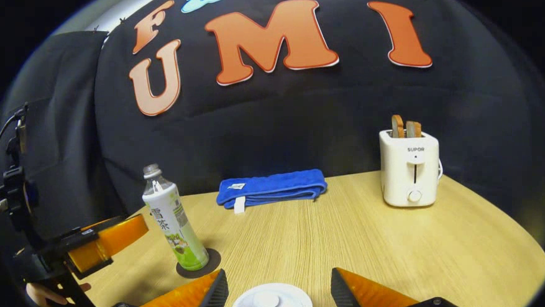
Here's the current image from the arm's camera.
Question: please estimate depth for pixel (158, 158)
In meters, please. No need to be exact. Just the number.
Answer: 0.70

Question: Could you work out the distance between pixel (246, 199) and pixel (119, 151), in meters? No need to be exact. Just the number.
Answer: 0.54

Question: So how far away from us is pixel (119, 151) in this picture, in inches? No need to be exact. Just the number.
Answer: 24

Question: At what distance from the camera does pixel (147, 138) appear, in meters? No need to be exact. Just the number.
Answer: 0.64

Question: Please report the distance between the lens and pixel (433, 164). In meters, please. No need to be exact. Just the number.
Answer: 0.30

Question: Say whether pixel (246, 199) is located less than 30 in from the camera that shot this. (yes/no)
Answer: Yes

